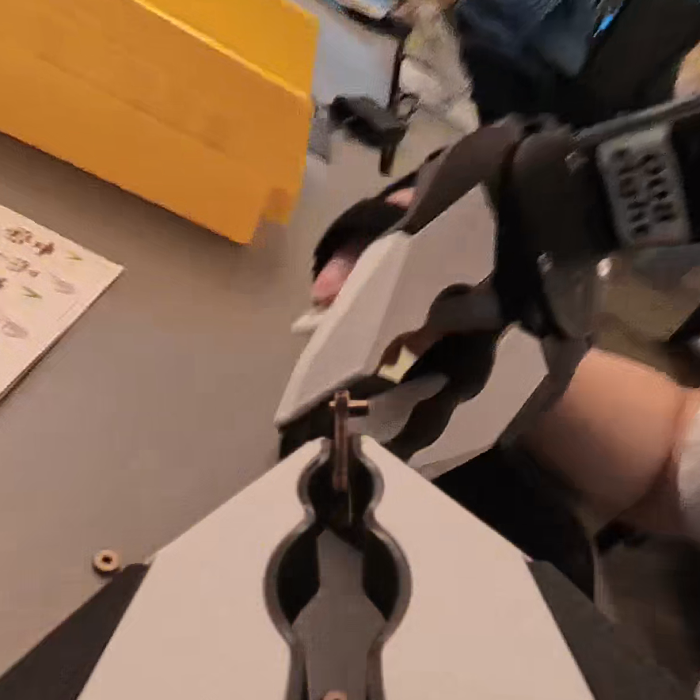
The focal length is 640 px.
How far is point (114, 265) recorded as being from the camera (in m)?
0.365

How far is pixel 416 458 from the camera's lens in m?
0.181

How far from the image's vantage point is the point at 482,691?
68 mm

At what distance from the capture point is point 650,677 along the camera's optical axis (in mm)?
69

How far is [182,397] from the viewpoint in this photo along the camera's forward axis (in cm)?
30.8

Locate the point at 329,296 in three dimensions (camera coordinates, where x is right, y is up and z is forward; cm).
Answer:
(-0.6, 1.4, 22.1)

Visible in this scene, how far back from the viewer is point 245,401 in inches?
12.96

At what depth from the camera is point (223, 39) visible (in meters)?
0.571

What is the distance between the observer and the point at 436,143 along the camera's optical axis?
1082mm

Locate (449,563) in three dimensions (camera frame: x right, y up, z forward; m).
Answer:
(0.015, -0.032, 0.090)

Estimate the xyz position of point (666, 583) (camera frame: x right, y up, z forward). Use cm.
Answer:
(67.9, -50.5, 127.6)

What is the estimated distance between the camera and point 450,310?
24.2 cm
